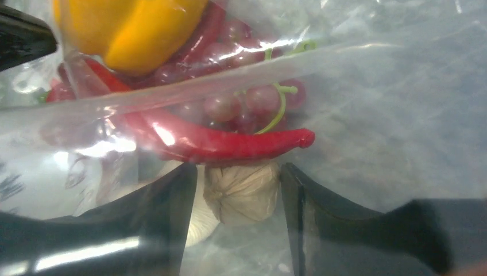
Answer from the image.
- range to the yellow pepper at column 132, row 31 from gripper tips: 9.3 cm
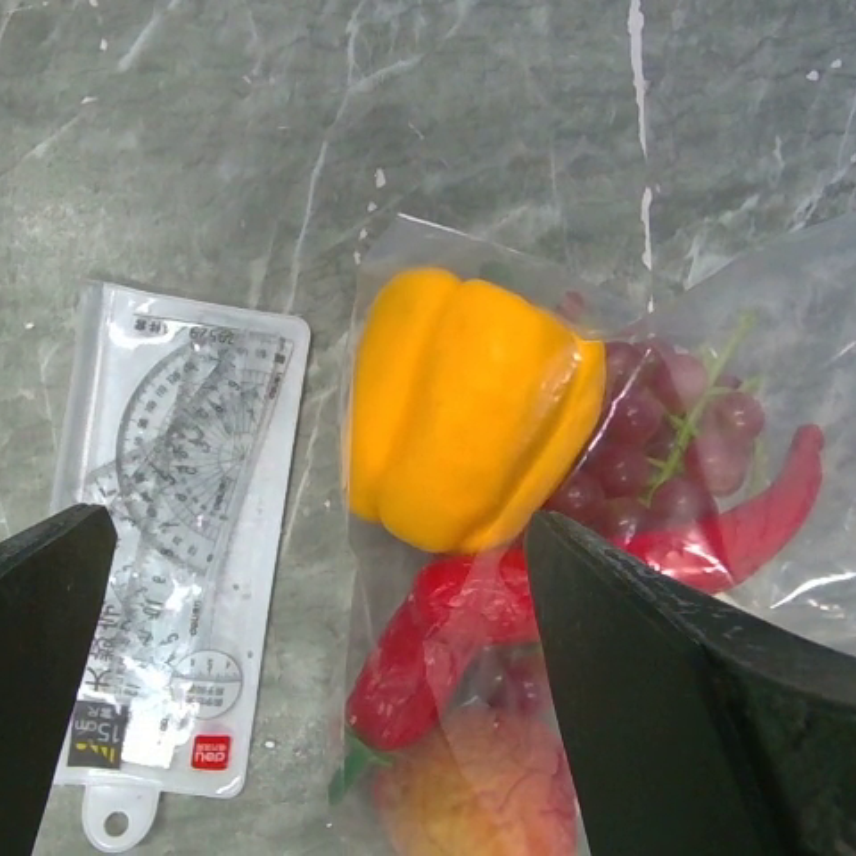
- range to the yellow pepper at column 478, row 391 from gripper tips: 7.7 cm
